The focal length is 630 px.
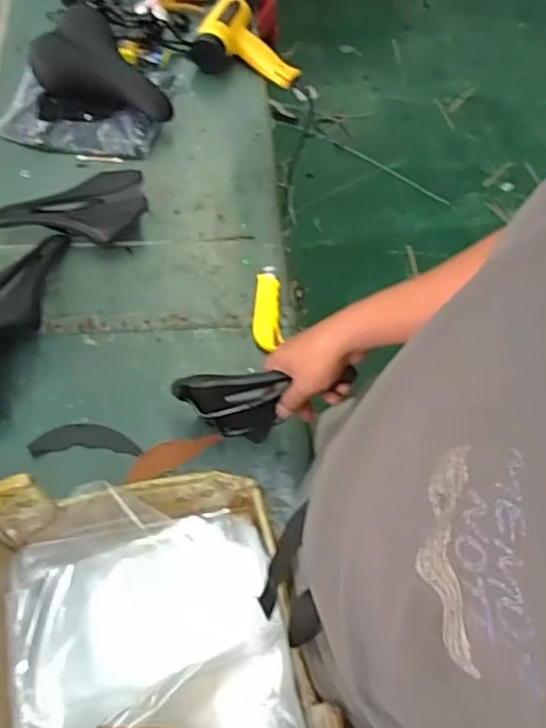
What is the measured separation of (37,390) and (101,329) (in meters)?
0.122

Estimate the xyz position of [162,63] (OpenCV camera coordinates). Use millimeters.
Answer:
(-202, -552, 1099)

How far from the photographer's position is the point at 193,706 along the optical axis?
2.210 feet

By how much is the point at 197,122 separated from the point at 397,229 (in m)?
0.930

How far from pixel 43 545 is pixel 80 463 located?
0.107 metres

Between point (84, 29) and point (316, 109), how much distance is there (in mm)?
1204

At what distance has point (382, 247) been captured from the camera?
1.814 m

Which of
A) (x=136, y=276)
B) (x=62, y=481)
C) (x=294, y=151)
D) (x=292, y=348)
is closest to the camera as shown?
(x=292, y=348)

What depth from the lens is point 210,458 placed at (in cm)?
81.2

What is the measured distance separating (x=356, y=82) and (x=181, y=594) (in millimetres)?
1885

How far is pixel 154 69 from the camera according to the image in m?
1.095

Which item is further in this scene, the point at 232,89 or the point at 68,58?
the point at 232,89

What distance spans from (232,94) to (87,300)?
50.3cm

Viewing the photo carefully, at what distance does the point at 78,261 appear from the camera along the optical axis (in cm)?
92.8

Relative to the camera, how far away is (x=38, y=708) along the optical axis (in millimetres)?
654

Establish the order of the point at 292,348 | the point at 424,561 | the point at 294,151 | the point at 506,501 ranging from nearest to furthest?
the point at 506,501
the point at 424,561
the point at 292,348
the point at 294,151

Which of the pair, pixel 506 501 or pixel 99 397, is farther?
pixel 99 397

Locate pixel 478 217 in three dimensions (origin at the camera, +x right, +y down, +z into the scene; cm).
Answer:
(59.8, -43.2, 187.1)

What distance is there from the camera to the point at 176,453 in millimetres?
809

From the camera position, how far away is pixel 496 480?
25.9 centimetres

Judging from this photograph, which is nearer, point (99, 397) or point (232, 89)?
point (99, 397)

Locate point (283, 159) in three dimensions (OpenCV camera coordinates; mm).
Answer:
(33, -631, 1896)

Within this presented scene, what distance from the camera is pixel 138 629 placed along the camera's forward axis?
713mm
